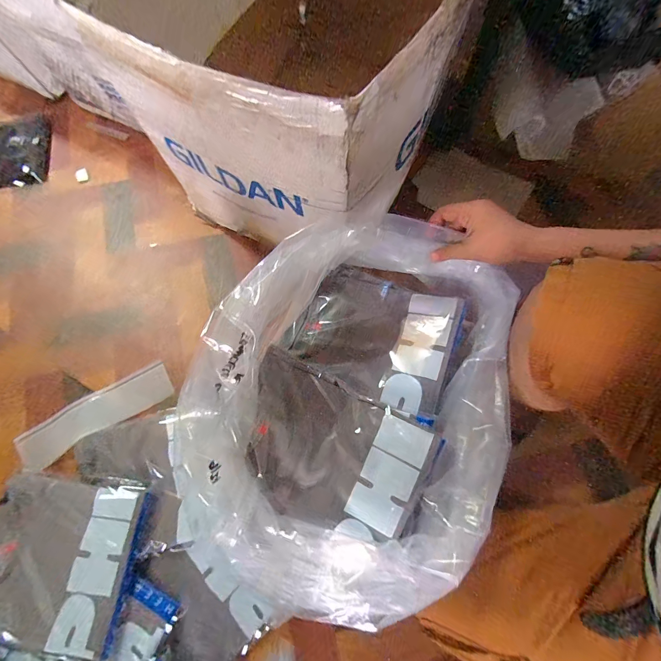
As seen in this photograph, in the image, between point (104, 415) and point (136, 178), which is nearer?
point (104, 415)

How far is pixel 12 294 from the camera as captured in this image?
723 millimetres

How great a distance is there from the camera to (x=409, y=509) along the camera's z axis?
44.5cm

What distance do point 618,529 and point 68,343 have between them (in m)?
0.963

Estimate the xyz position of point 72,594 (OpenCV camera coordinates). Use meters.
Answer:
(-0.395, 0.404, 0.504)

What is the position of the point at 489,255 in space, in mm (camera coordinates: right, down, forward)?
(197, -93, 408)

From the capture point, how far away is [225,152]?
1.552ft

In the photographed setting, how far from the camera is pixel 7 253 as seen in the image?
0.746 meters

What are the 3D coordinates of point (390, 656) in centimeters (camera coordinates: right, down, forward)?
(10.6, 57.1, 57.6)

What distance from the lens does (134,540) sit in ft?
1.759

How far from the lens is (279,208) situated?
55.6 centimetres

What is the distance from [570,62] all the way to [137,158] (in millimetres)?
952

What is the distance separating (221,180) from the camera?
55.4cm

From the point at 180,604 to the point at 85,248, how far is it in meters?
0.741

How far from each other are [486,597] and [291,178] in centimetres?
60.7

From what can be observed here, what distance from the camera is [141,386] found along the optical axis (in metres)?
0.656

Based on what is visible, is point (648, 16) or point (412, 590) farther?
point (648, 16)

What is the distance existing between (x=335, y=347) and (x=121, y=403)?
439 mm

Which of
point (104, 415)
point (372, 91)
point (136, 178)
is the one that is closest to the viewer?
point (372, 91)

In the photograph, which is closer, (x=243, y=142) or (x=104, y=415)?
(x=243, y=142)

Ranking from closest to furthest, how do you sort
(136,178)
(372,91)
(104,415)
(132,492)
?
(372,91) < (132,492) < (104,415) < (136,178)

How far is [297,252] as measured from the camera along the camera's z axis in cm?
45.0

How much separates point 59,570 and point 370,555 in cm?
49.3
